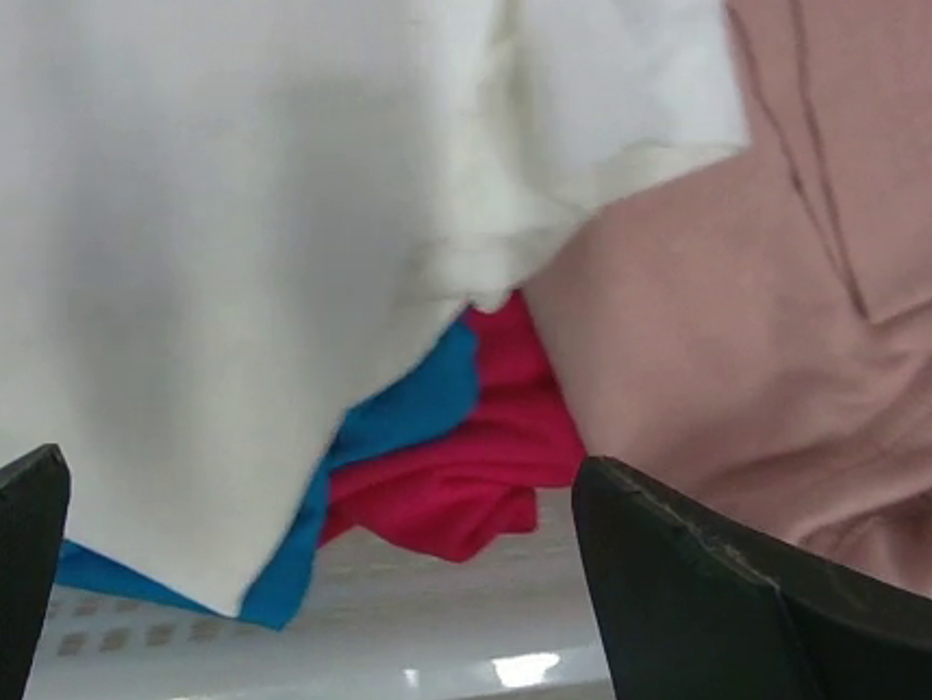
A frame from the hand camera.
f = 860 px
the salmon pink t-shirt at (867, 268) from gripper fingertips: 11.8 cm
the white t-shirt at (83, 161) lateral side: left
